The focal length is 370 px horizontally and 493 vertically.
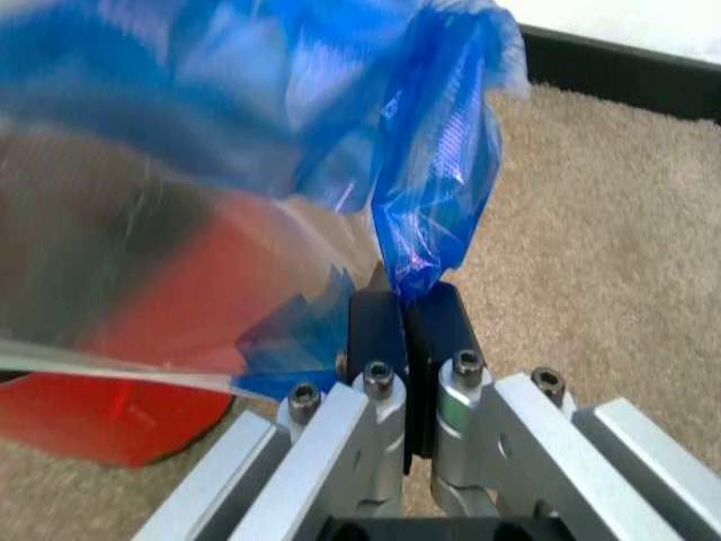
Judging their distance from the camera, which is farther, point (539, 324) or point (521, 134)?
point (521, 134)

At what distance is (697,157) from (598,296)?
0.690ft

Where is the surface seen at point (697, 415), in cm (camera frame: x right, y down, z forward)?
(26.1, 8.1, 27.3)

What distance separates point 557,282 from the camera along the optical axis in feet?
1.051

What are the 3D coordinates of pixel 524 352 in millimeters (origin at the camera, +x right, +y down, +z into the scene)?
(136, 48, 292)

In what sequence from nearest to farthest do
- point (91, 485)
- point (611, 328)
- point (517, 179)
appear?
1. point (91, 485)
2. point (611, 328)
3. point (517, 179)

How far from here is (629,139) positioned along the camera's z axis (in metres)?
0.401

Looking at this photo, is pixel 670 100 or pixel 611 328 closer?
pixel 611 328

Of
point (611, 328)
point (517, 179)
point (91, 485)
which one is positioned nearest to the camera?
point (91, 485)

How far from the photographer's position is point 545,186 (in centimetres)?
36.8

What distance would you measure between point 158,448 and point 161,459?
15mm

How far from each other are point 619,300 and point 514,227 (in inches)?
3.90

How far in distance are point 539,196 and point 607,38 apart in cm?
16.6

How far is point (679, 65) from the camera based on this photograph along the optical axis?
391 mm

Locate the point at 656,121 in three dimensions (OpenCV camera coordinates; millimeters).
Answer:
(348, -132, 415)

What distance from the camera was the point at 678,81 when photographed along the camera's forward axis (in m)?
0.399

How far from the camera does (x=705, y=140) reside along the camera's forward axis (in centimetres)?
40.4

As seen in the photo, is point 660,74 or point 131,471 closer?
point 131,471

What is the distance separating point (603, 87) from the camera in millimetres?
418

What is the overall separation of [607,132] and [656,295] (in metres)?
0.160

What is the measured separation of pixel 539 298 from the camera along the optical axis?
1.027 ft

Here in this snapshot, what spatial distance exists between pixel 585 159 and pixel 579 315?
5.99 inches

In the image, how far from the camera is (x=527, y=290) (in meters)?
0.316
